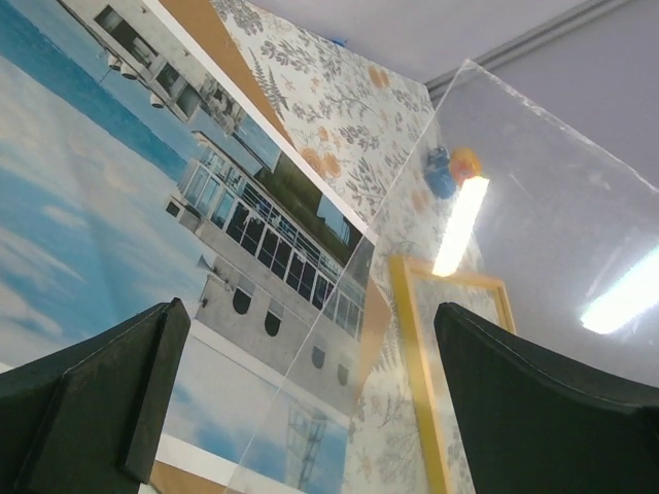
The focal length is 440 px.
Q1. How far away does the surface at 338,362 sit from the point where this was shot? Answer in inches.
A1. 15.8 in.

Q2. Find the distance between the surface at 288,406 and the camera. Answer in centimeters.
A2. 33.8 cm.

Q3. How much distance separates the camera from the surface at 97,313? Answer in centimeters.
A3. 23.7 cm.

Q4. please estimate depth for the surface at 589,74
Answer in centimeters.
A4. 80.6 cm.

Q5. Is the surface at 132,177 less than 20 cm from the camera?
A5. No.

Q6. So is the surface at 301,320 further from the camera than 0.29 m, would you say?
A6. Yes.

